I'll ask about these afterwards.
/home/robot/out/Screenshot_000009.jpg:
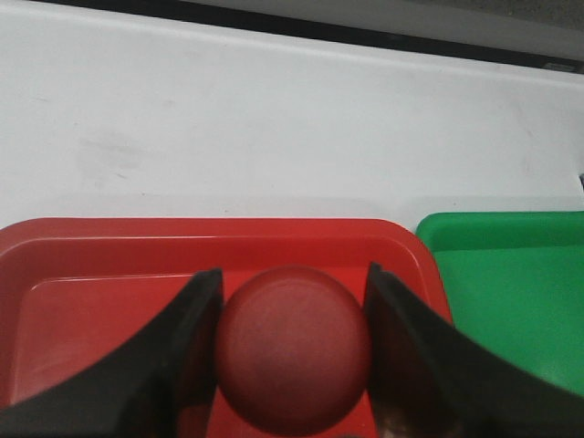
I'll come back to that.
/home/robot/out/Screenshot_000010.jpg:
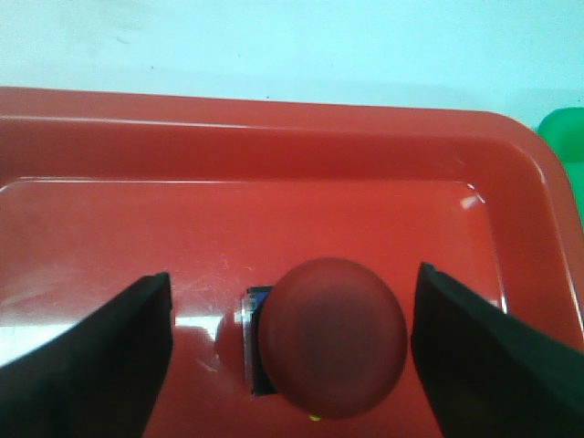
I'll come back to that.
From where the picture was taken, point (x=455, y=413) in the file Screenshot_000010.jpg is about 9.4 centimeters away.
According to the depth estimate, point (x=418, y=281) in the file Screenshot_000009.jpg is 28.4 centimeters from the camera.
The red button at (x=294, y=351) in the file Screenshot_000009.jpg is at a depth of 9.6 centimeters.
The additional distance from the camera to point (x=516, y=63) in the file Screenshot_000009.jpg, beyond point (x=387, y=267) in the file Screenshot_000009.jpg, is 17.7 centimeters.
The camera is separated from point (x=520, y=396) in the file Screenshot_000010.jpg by 7.3 centimeters.
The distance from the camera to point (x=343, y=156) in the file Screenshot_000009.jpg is 35.8 centimeters.
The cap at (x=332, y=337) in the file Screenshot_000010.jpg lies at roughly 11.1 centimeters from the camera.
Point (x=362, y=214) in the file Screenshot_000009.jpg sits 33.5 centimeters from the camera.
